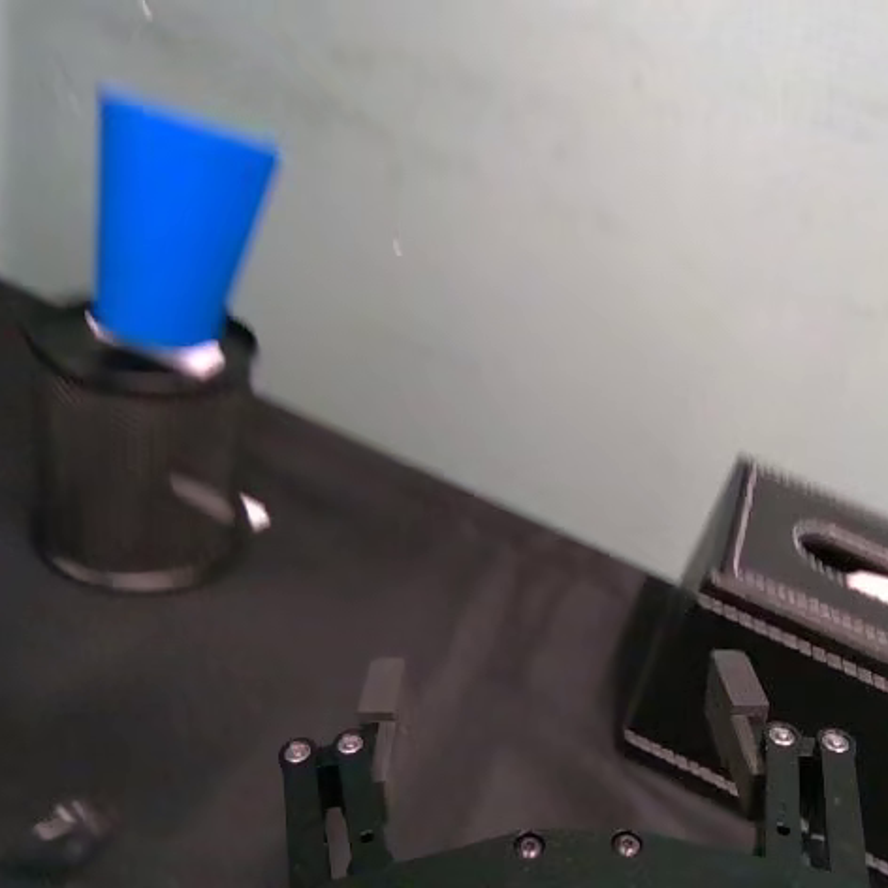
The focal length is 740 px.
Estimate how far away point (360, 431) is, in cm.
83.0
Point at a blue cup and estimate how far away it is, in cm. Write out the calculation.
Location: (185, 181)
Edge pixels: (123, 340), (191, 119)
Apparent size = sqrt((191 - 123)^2 + (340 - 119)^2) = 231 px
True size ≈ 8.4 cm
Depth = focal length * true size / apparent size = 740 * 8.4 / 231 = 26.9 cm
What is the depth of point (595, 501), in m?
0.765
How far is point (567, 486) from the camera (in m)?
0.769
